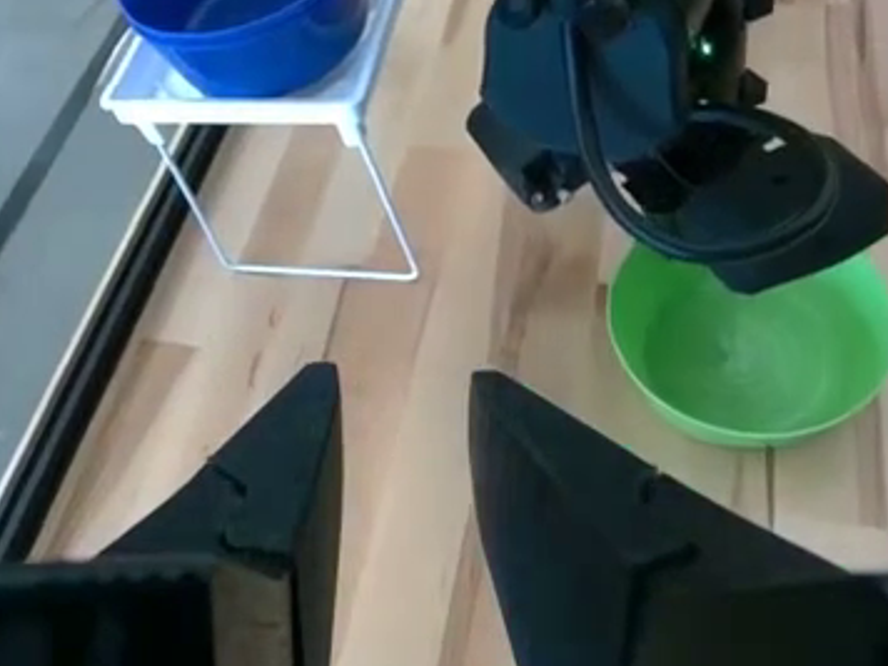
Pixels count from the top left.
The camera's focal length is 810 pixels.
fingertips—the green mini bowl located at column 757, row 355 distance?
0.344 metres.

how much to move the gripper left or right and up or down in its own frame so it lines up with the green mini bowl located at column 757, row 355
0.193 metres to the right, 0.122 metres down.

